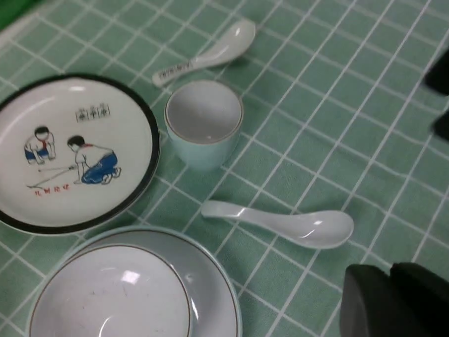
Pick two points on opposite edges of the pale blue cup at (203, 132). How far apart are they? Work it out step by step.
True size ≈ 9.3 cm
Opposite edges: (203, 80), (203, 170)
Size in the image = 170 - 80 = 90 px
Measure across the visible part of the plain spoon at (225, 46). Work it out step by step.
True size ≈ 11.0 cm
Opposite edges: (175, 78), (255, 28)
Size in the image = sqrt((255 - 175)^2 + (78 - 28)^2) = 94 px
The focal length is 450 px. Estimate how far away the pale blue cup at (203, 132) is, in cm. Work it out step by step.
Depth = focal length * true size / size in the image = 450 * 9.3 / 90 = 46.5 cm
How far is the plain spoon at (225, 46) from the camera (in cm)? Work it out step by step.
Depth = focal length * true size / size in the image = 450 * 11.0 / 94 = 52.7 cm
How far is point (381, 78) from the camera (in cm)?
53.2
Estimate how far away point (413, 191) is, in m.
0.461
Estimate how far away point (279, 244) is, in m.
0.435
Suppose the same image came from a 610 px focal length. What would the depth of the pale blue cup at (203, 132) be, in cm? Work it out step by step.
Depth = focal length * true size / size in the image = 610 * 9.3 / 90 = 63.0 cm
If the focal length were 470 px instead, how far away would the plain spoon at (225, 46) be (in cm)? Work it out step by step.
Depth = focal length * true size / size in the image = 470 * 11.0 / 94 = 55.0 cm
